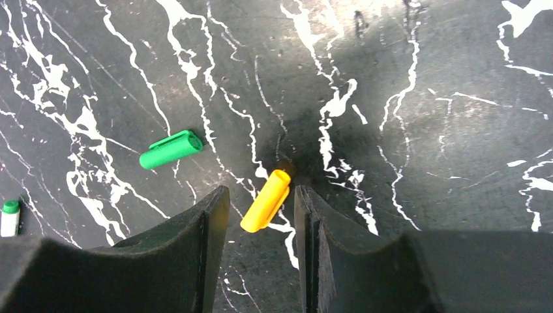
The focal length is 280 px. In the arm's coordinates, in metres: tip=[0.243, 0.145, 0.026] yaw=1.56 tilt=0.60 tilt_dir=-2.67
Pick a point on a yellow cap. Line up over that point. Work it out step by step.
Yellow cap: pixel (275, 190)
Going straight down, the gripper lands at: (265, 186)
Gap right in the picture ≈ 0.006 m
Gap up in the picture ≈ -0.001 m
Picture right, in the arm's axes = (cos(yaw), sin(yaw)) = (cos(1.56), sin(1.56)) = (0.011, 1.000)
Picture up, in the arm's axes = (-sin(yaw), cos(yaw)) = (-1.000, 0.011)
Move = gap right × picture right + gap up × picture up = 0.006 × (0.011, 1.000) + (-0.001) × (-1.000, 0.011) = (0.001, 0.006) m
New position = tip + move = (0.243, 0.145) + (0.001, 0.006) = (0.244, 0.151) m
Distance to move = √(0.001² + 0.006²) = 0.006 m
Lined up before the move (within 0.02 m)? 0.006 < 0.02, so yes
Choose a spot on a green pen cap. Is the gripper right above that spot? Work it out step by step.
Green pen cap: pixel (181, 145)
Going straight down, the gripper lands at: (265, 186)
Gap right in the picture ≈ -0.048 m
Gap up in the picture ≈ 0.020 m
Picture right, in the arm's axes = (cos(yaw), sin(yaw)) = (cos(1.56), sin(1.56)) = (0.011, 1.000)
Picture up, in the arm's axes = (-sin(yaw), cos(yaw)) = (-1.000, 0.011)
Move = gap right × picture right + gap up × picture up = -0.048 × (0.011, 1.000) + 0.020 × (-1.000, 0.011) = (-0.021, -0.048) m
New position = tip + move = (0.243, 0.145) + (-0.021, -0.048) = (0.222, 0.097) m
Distance to move = √((-0.021)² + (-0.048)²) = 0.052 m
Lined up (within 0.02 m)? 0.052 ≥ 0.02, so no
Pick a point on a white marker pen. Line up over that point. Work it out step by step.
White marker pen: pixel (10, 208)
Going straight down, the gripper lands at: (265, 186)
Gap right in the picture ≈ -0.216 m
Gap up in the picture ≈ -0.050 m
Picture right, in the arm's axes = (cos(yaw), sin(yaw)) = (cos(1.56), sin(1.56)) = (0.011, 1.000)
Picture up, in the arm's axes = (-sin(yaw), cos(yaw)) = (-1.000, 0.011)
Move = gap right × picture right + gap up × picture up = -0.216 × (0.011, 1.000) + (-0.050) × (-1.000, 0.011) = (0.048, -0.217) m
New position = tip + move = (0.243, 0.145) + (0.048, -0.217) = (0.291, -0.072) m
Distance to move = √(0.048² + (-0.217)²) = 0.222 m
Lined up before the move (within 0.02 m)? 0.222 ≥ 0.02, so no
